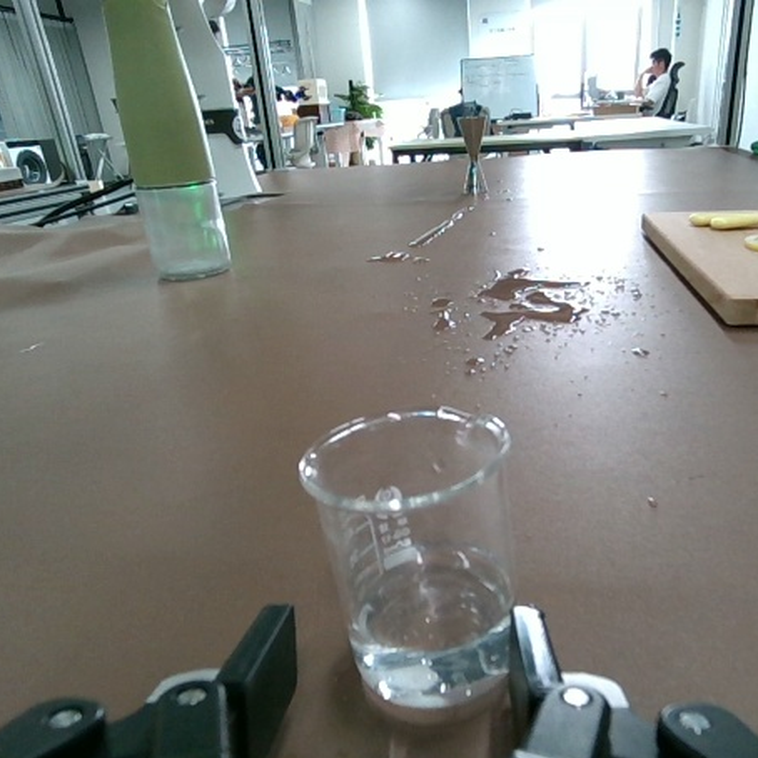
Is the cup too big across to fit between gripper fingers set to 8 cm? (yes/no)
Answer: no
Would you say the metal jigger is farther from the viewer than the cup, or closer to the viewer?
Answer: farther
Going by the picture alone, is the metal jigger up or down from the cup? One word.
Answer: up
